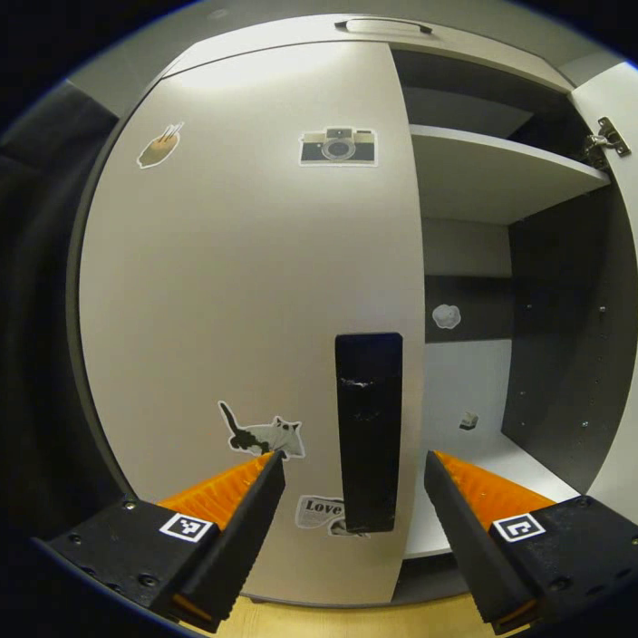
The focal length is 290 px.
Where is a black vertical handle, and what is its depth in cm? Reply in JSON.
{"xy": [369, 430], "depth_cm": 12.6}
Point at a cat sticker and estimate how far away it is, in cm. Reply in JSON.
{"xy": [261, 435], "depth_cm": 16.5}
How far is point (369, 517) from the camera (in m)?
0.14
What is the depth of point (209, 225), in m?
0.15
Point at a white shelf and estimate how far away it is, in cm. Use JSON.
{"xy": [492, 171], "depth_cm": 24.3}
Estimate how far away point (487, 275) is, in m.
0.46
